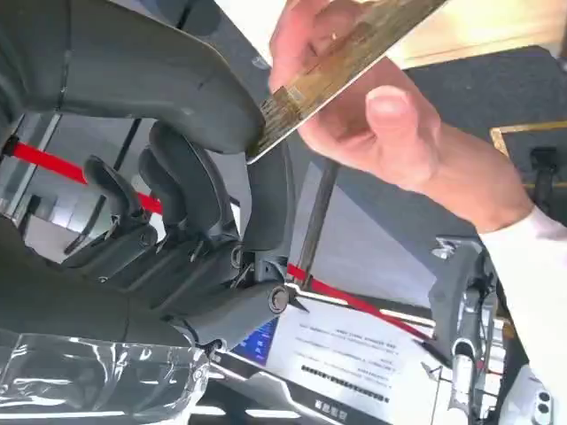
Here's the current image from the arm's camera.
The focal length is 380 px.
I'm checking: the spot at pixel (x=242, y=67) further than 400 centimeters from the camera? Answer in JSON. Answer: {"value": false}
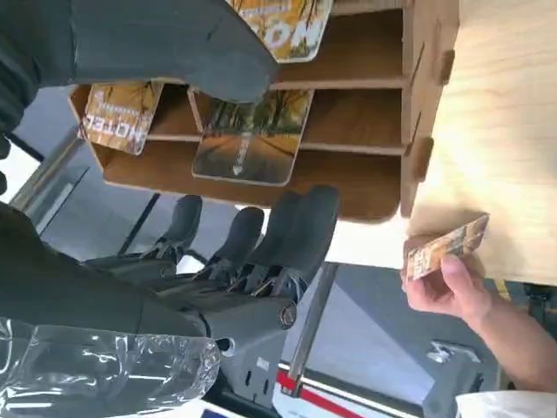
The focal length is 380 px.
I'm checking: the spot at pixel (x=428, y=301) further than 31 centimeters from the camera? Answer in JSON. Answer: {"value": true}
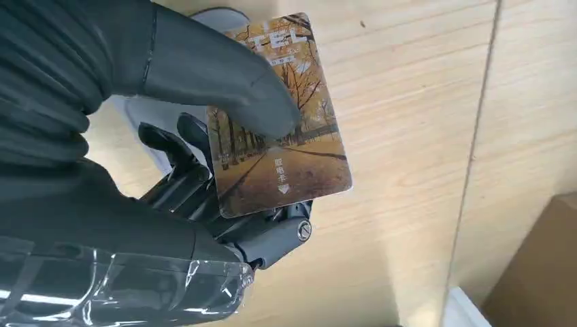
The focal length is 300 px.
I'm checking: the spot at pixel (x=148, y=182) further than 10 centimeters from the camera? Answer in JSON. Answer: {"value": true}
